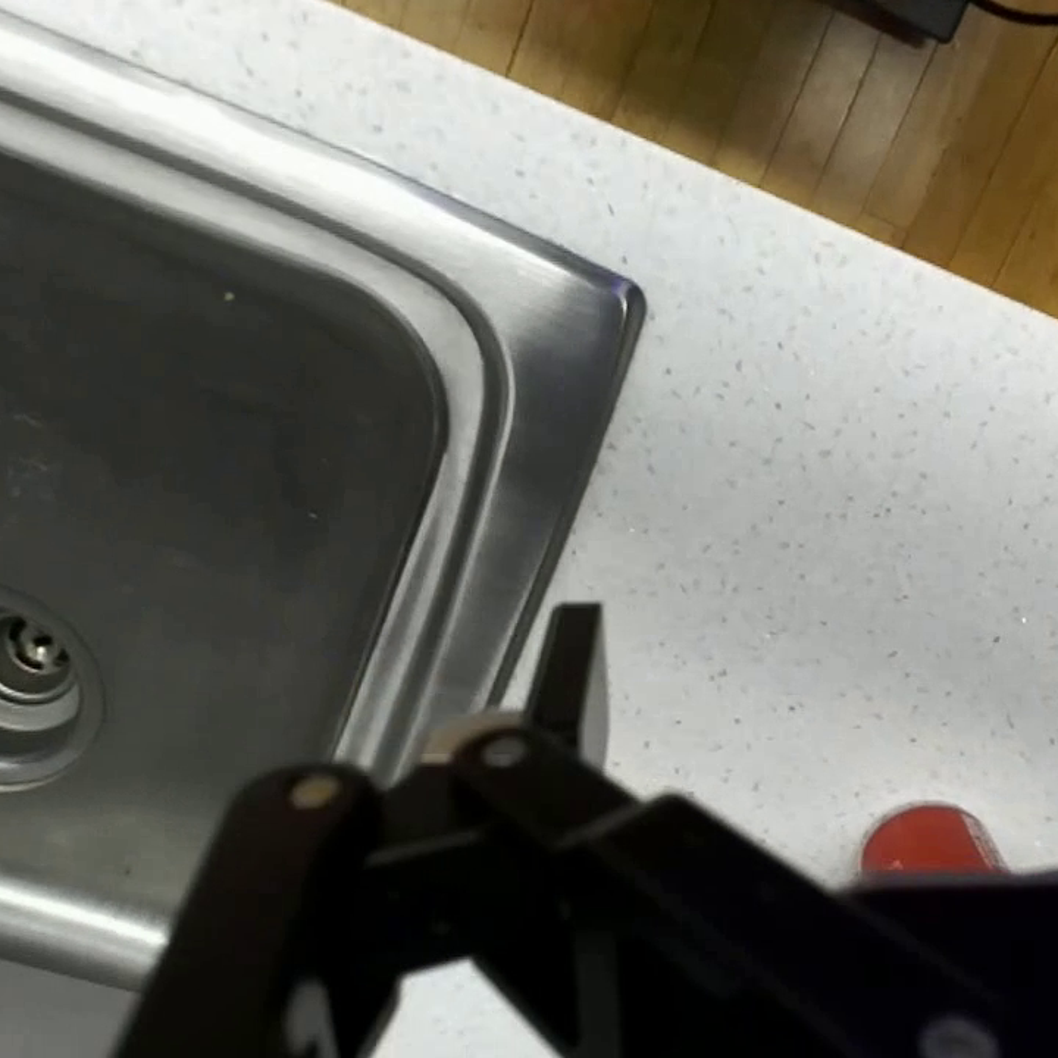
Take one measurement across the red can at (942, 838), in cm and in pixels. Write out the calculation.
Physical size ≈ 5.1 cm
Endpoints: (865, 842), (990, 837)
Size in pixels = √((990 - 865)² + (842 - 837)²) = 125 px
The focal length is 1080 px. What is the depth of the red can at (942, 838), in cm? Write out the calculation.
Distance = focal length × physical size / size in pixels = 1080 × 5.1 / 125 = 44.1 cm
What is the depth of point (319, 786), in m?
0.107
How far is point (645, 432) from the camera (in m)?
0.380
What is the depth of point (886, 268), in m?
0.375
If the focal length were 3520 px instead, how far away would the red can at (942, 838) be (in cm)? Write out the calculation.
Distance = focal length × physical size / size in pixels = 3520 × 5.1 / 125 = 143.6 cm
